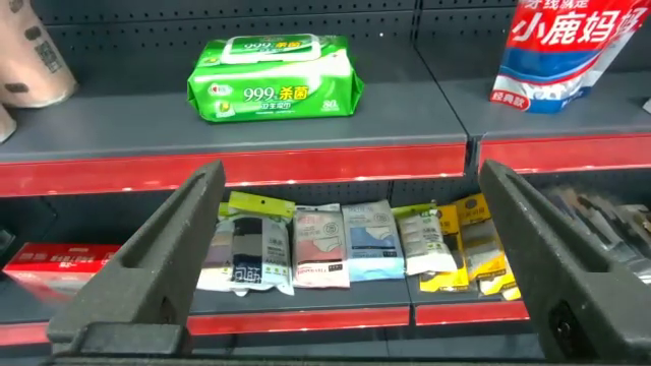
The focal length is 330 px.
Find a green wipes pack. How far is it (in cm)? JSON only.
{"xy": [275, 78], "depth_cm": 37.8}
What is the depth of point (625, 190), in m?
0.818
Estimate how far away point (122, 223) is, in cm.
84.0
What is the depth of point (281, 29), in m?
0.581
